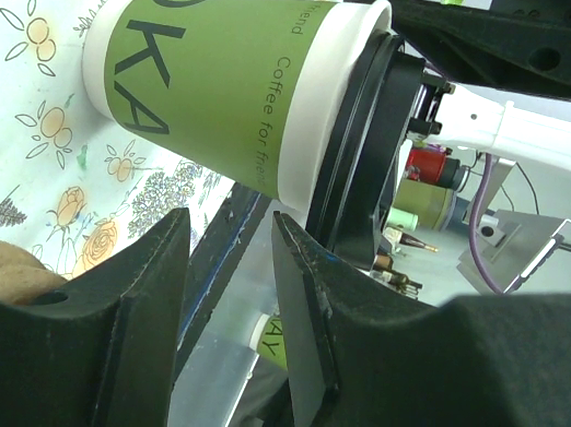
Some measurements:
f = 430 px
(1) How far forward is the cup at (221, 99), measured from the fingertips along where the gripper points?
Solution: 2.9 cm
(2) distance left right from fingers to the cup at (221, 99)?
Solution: 0.3 cm left
